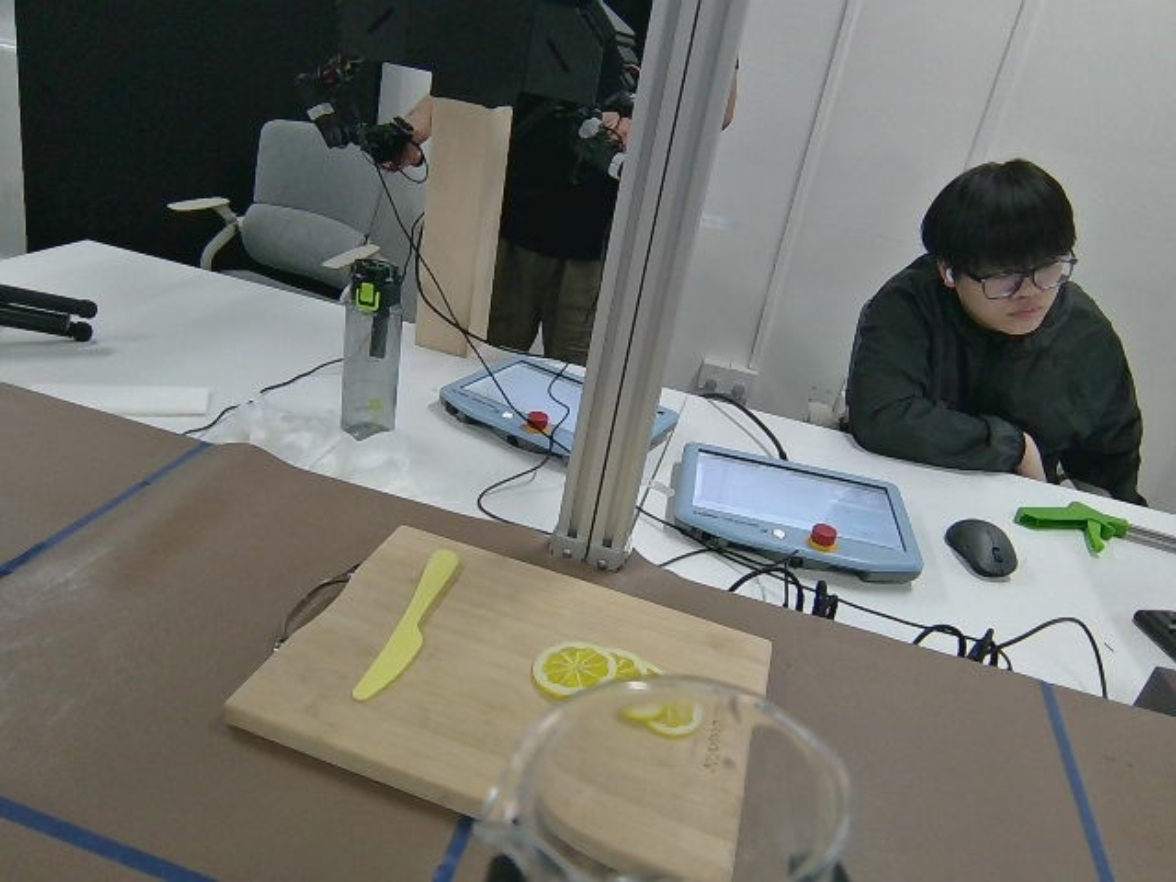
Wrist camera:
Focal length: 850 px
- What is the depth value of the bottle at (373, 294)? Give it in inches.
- 39.5in
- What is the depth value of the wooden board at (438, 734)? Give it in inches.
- 21.3in
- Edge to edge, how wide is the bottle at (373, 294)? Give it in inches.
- 2.7in
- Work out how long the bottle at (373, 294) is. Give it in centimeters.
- 22.3cm
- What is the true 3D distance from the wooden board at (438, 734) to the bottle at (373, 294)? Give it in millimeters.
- 606mm
